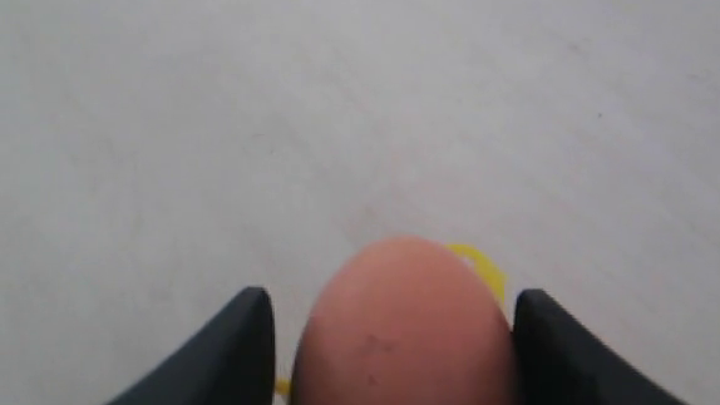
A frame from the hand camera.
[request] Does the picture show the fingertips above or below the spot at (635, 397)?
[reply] above
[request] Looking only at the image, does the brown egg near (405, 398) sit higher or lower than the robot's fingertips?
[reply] lower
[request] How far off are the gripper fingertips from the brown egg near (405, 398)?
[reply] 1.0 in
